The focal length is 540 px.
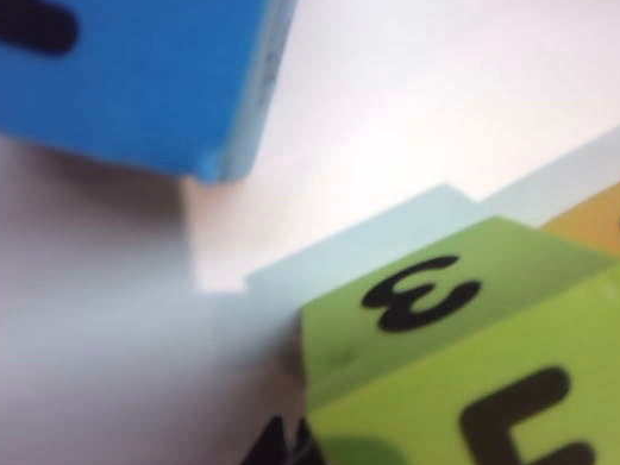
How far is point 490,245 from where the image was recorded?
0.104 meters

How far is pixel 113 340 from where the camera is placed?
12.6 centimetres

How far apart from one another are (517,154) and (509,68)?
0.019 m

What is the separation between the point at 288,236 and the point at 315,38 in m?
0.043

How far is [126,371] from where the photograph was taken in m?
0.127

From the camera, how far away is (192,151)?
0.228ft

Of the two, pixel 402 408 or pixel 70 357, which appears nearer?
pixel 402 408

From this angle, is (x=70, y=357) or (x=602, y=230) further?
(x=70, y=357)

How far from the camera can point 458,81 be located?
0.117m

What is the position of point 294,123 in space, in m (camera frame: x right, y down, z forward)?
(-0.003, -0.024, 0.118)

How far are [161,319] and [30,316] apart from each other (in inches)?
1.11

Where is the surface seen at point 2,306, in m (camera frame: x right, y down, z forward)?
(-0.067, 0.016, 0.124)

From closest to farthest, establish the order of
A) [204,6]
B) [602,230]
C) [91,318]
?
1. [204,6]
2. [602,230]
3. [91,318]

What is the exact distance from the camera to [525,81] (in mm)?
117

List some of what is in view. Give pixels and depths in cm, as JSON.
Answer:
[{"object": "blue block", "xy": [118, 45], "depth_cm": 6.7}]

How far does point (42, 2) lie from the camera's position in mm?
66

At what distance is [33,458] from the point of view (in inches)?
5.13

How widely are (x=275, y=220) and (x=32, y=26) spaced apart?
6.5cm
